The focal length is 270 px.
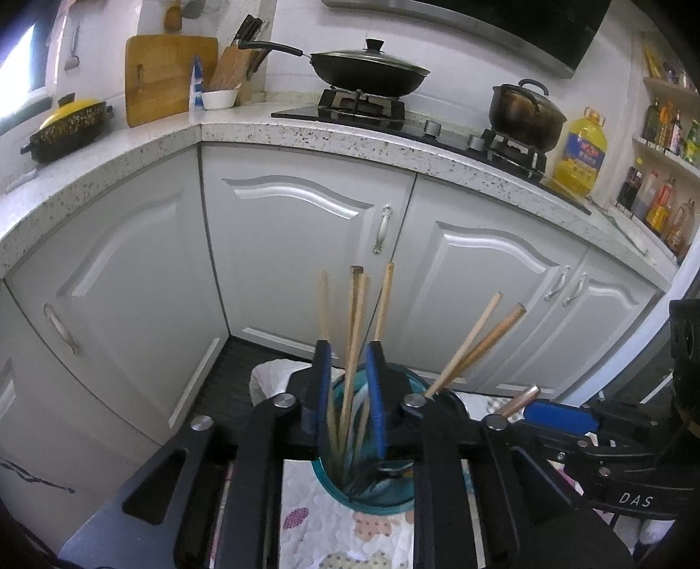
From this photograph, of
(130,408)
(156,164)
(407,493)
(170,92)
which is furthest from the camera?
(170,92)

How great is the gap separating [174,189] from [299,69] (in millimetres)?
711

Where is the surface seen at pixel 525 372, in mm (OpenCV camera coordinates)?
(608, 293, 733)

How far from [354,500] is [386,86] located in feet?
2.46

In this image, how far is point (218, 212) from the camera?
0.56m

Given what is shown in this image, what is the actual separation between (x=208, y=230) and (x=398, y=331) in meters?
0.56

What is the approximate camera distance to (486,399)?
0.35 metres

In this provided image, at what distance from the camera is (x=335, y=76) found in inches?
20.31

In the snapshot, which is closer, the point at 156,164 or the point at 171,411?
the point at 156,164

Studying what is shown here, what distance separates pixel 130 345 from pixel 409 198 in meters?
0.61

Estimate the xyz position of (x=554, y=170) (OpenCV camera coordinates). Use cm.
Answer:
(80.9, -45.2, 74.3)

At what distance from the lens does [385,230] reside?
503mm

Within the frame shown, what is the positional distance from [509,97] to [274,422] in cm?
77.3

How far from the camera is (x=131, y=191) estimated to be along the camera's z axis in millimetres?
317

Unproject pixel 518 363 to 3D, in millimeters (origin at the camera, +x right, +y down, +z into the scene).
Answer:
(548, 245, 708)

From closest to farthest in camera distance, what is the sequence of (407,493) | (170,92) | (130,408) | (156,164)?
(407,493)
(156,164)
(130,408)
(170,92)

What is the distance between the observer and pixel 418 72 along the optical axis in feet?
1.63

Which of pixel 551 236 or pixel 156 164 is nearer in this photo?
pixel 156 164

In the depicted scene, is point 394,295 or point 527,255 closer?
point 527,255

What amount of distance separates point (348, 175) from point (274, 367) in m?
0.36

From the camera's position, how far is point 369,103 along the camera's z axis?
60.1 cm

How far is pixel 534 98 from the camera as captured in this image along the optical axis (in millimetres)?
406

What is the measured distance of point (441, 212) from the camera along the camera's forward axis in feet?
1.55
